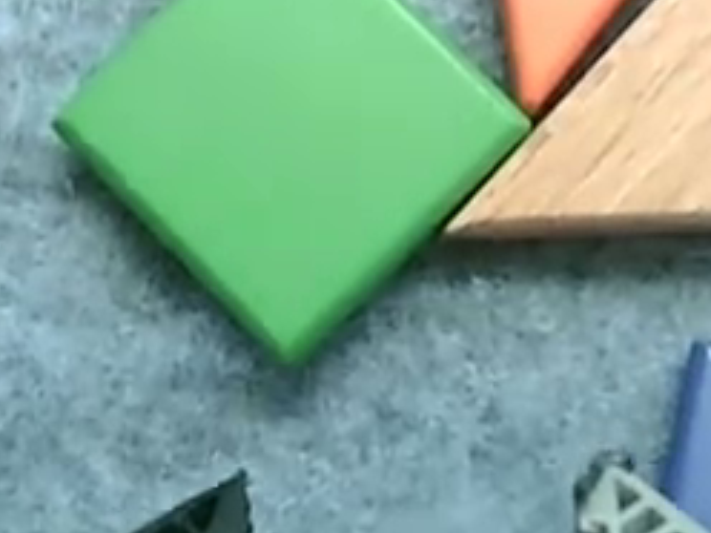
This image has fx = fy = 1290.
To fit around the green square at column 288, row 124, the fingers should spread 3.5 centimetres.
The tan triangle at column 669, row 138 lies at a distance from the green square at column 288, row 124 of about 3.8 centimetres.
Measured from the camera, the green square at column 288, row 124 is 12.9 centimetres away.
